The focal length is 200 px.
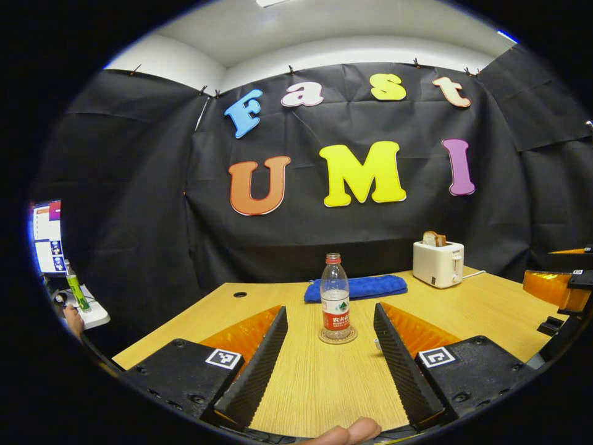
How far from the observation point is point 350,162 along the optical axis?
0.728 meters

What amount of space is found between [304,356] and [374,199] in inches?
25.04

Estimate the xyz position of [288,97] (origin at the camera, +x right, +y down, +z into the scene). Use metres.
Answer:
(-0.074, -0.709, 0.810)

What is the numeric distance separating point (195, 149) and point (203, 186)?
264 mm

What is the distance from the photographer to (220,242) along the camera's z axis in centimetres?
86.2

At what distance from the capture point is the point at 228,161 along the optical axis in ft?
2.905

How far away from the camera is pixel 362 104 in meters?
0.721

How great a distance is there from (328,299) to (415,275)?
469 mm

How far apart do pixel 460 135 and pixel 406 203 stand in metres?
0.486

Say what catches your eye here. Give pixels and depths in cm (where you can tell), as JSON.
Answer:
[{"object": "round clear coaster", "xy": [338, 337]}, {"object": "folded blue towel", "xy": [365, 287], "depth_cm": 55.4}, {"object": "white toaster", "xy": [439, 263], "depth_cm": 47.7}, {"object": "pale wooden table", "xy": [322, 389]}]

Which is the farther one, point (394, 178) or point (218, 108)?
point (218, 108)

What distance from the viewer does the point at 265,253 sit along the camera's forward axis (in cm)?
81.0

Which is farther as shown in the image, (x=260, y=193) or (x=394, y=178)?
(x=260, y=193)

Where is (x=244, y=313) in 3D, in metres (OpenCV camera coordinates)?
(-0.163, 0.292, 0.506)

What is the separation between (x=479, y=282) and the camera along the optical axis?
1.356 feet

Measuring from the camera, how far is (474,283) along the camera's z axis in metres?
0.425

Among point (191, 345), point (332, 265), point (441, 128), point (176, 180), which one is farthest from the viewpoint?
point (176, 180)

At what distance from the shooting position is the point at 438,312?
345mm
